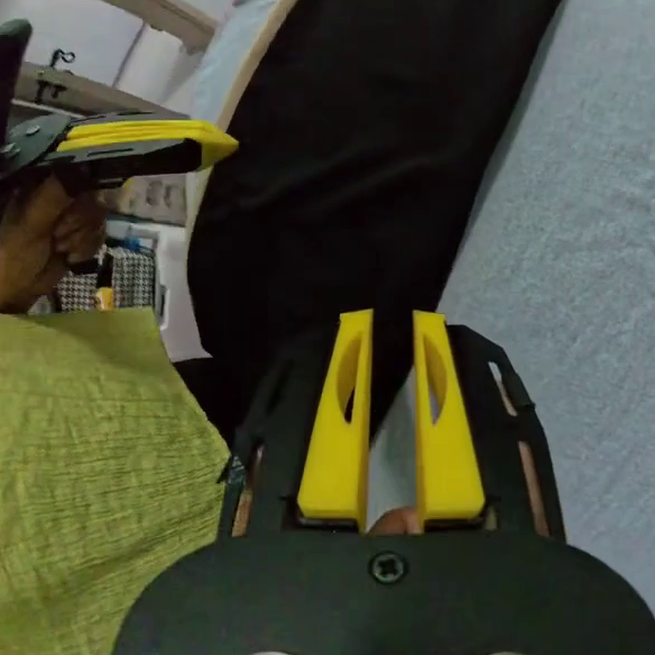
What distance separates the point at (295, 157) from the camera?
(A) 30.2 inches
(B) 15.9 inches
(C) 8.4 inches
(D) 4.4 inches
(B) 15.9 inches

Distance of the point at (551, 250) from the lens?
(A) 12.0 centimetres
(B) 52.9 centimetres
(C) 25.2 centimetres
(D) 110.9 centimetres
(C) 25.2 centimetres

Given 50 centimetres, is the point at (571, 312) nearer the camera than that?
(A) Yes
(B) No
(A) Yes

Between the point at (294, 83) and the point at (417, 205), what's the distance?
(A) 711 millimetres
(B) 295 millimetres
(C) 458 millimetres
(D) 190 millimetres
(B) 295 millimetres

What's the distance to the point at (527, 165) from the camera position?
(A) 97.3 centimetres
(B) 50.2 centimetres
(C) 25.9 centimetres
(C) 25.9 centimetres

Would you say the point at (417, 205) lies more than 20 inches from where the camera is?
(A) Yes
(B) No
(B) No

